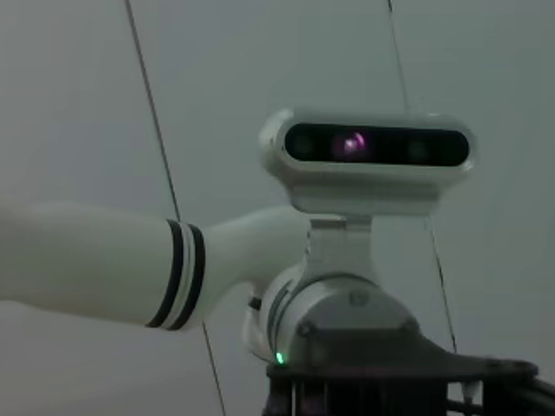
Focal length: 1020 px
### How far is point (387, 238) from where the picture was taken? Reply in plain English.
1.58 m or so.

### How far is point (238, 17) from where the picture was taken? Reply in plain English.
1.58 m or so.

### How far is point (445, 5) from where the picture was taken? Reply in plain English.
1.52 m or so.

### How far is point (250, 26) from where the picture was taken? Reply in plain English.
1.58 m or so.

